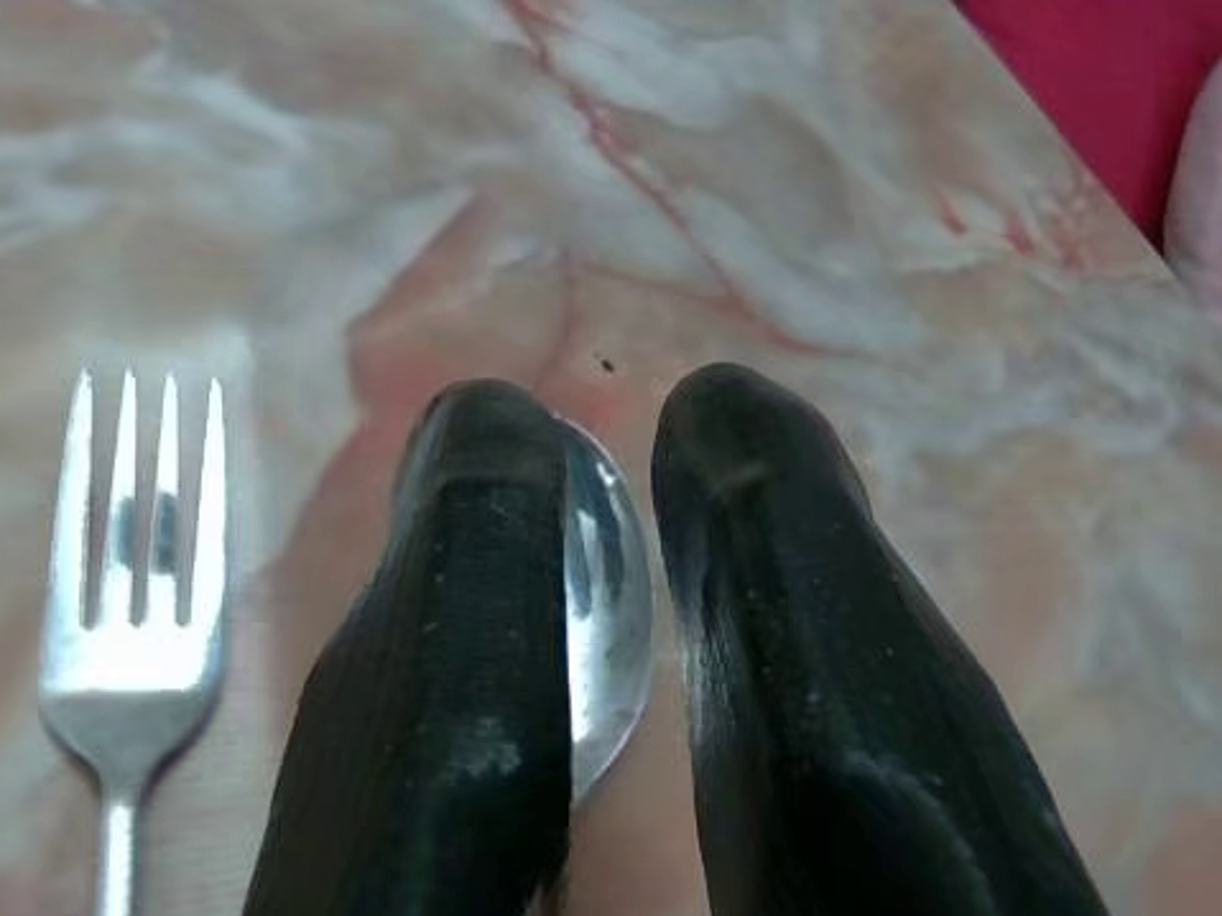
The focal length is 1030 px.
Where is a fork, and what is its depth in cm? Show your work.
Position in the image: (131, 580)
Edges: (42, 674), (218, 688)
Size in the image = √((218 - 42)² + (688 - 674)²) = 177 px
Physical size ≈ 2.3 cm
Depth = focal length × physical size / size in the image = 1030 × 2.3 / 177 = 13.4 cm
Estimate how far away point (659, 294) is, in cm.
22.8
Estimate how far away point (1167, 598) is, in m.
0.216
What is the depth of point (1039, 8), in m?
0.794
